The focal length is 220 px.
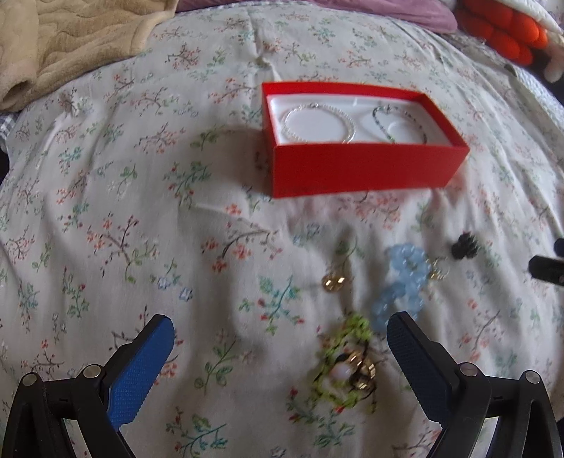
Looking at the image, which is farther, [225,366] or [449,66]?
[449,66]

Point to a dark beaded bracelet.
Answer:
(398, 121)

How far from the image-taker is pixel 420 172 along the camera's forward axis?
20.1 centimetres

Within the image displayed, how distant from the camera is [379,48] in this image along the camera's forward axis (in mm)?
344

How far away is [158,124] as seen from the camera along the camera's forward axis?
9.73 inches

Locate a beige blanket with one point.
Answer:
(71,42)

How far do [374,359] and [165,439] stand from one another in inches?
5.91

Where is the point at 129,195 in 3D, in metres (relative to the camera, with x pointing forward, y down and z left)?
(0.205, -0.037, 0.139)

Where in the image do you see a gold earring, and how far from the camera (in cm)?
[334, 282], 18.0 cm

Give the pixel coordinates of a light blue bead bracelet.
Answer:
(402, 282)

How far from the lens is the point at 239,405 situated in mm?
132

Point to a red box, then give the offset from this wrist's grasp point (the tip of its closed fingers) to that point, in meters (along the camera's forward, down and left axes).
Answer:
(366, 169), offset (0.062, -0.088, -0.067)

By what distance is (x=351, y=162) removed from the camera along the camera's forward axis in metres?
0.18

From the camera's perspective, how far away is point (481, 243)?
0.648 feet

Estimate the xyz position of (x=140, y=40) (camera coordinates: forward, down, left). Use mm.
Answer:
(299, -339, 245)

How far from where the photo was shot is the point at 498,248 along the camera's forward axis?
0.633ft

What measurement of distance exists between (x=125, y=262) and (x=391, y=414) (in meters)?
0.22

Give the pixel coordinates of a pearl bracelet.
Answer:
[317, 121]

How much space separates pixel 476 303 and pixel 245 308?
0.622 ft

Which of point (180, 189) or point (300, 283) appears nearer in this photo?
point (300, 283)

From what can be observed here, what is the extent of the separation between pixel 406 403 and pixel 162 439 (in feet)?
0.53

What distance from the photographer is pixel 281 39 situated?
0.32m

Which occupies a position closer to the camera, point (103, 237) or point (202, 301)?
point (202, 301)
